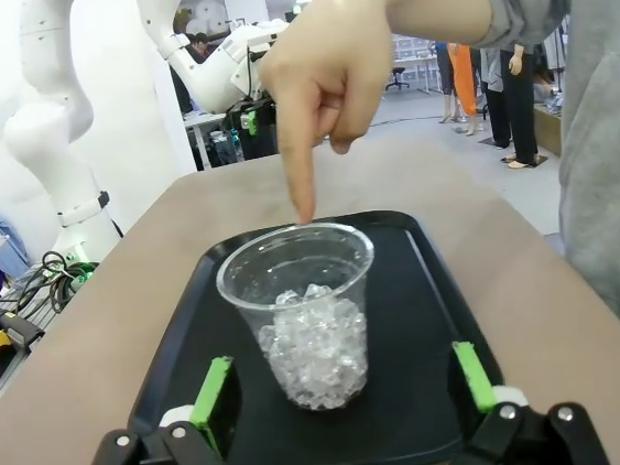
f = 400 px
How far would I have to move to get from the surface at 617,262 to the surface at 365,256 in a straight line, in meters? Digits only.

0.260

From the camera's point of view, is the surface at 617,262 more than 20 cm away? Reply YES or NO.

YES.

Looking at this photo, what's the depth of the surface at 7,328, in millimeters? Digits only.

562

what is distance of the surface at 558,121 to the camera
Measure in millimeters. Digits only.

2888

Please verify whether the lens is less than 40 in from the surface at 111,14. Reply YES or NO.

NO.

